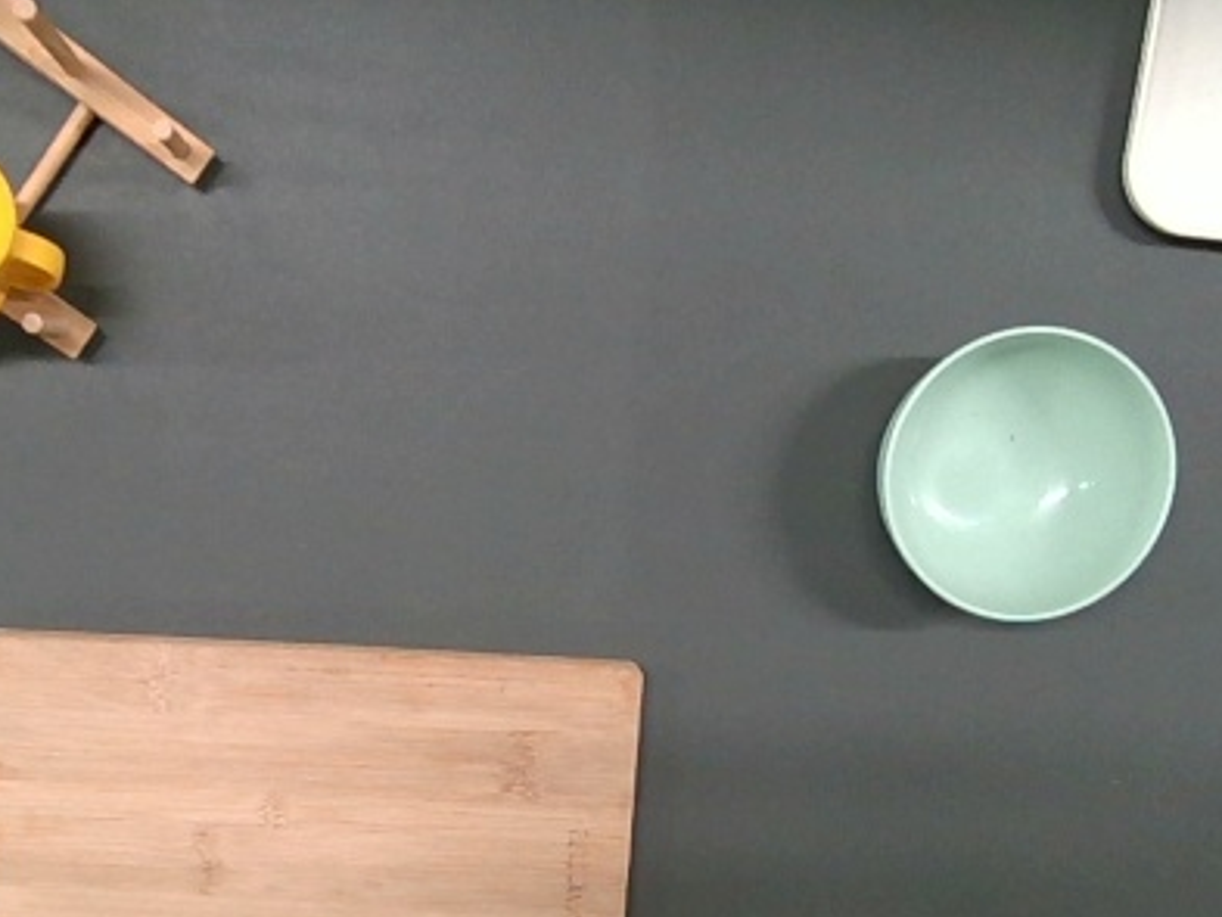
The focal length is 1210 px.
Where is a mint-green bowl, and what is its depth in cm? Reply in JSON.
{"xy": [1030, 452], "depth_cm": 59.1}
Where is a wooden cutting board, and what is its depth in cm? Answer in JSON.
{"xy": [296, 871], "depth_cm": 61.3}
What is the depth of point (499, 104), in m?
0.582
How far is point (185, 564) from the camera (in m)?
0.607
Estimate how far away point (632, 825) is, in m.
0.620
